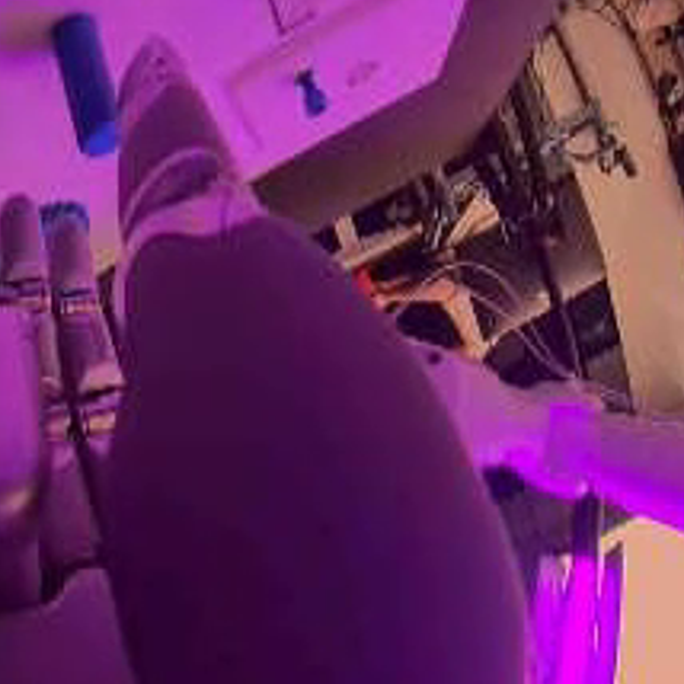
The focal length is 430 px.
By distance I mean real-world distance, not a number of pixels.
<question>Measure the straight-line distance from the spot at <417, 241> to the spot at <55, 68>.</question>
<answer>158.5 centimetres</answer>
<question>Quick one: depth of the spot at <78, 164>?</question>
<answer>19.2 centimetres</answer>
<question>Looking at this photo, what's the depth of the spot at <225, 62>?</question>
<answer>18.7 centimetres</answer>
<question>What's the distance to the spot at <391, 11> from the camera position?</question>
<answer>22.1 centimetres</answer>
